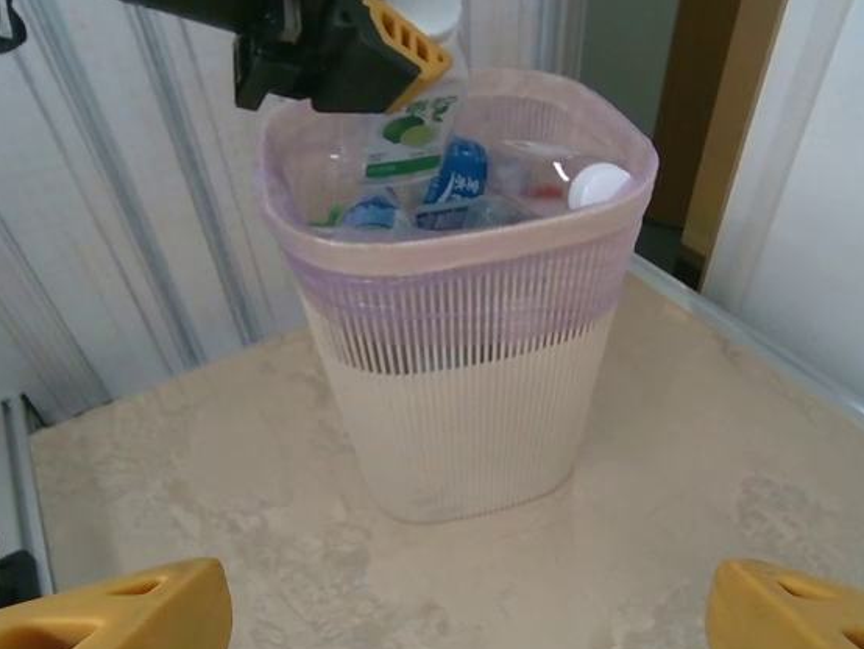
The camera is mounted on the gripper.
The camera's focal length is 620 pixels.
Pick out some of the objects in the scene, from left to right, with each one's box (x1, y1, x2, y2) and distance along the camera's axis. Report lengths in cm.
- white plastic trash bin: [259, 70, 658, 523], 39.1 cm
- white bottle cap: [568, 162, 633, 211], 37.0 cm

